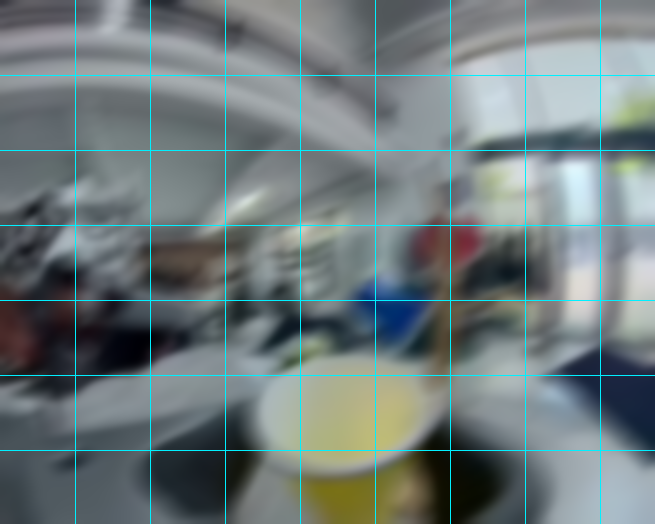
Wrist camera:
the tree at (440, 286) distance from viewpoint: 0.7 ft.
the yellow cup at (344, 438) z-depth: 0.2 ft.
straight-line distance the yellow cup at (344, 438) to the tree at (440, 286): 0.6 ft.
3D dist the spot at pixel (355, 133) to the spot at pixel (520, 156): 7.2 ft.
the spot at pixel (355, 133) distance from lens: 8.2 ft.
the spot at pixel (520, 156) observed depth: 7.3 ft.
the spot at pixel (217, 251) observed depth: 19.1 ft.
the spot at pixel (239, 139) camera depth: 8.2 ft.
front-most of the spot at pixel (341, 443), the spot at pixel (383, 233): The spot at pixel (341, 443).
